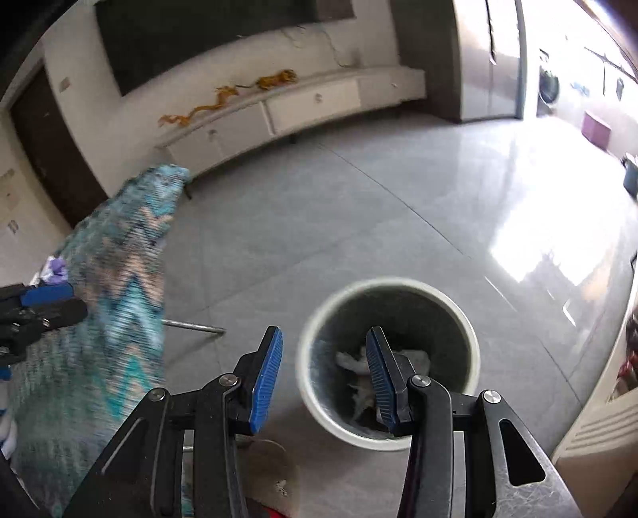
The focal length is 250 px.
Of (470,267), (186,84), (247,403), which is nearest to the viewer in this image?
(247,403)

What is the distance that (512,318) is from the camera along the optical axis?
50.4 centimetres

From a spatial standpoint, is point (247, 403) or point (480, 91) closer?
point (247, 403)

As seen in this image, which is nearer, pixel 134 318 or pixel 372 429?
pixel 134 318

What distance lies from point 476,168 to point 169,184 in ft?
3.99

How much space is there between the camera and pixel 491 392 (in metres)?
0.06

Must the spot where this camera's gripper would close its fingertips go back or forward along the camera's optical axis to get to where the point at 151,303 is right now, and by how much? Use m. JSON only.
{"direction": "forward", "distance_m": 0.059}

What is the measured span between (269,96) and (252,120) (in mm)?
173

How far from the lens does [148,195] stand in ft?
0.96

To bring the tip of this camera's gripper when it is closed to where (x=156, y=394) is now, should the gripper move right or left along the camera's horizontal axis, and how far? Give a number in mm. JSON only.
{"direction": "left", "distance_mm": 58}

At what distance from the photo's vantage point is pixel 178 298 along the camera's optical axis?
78.3 cm

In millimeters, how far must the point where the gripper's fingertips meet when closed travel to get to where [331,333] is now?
248

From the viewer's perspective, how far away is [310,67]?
48.82 inches

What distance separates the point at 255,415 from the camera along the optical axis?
2.58 inches

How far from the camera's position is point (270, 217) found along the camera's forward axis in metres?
0.95

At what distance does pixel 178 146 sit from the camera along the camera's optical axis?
41.03 inches

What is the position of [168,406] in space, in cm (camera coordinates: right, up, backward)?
(-5.1, -4.5, -6.0)

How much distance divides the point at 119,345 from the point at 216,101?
1583mm

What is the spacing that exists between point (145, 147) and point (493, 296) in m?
1.92

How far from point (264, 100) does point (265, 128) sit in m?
0.17

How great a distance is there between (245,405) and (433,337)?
0.36m

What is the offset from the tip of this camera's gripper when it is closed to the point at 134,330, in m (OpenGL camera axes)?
(-0.156, -0.013, -0.026)

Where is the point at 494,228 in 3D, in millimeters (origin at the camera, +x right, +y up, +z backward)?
(598, 149, -702)

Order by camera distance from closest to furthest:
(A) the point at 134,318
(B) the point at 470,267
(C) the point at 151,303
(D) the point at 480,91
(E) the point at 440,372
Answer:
(A) the point at 134,318 → (C) the point at 151,303 → (E) the point at 440,372 → (B) the point at 470,267 → (D) the point at 480,91

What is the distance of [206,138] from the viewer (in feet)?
3.59

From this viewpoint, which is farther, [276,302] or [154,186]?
[276,302]

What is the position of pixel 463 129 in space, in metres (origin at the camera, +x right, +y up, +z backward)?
(0.932, 0.942, -1.244)
